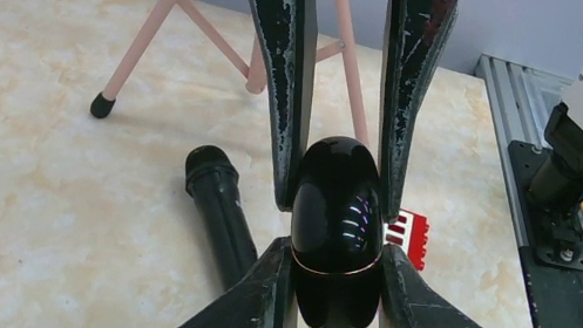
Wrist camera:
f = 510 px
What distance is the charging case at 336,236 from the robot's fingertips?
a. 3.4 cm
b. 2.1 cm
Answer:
a
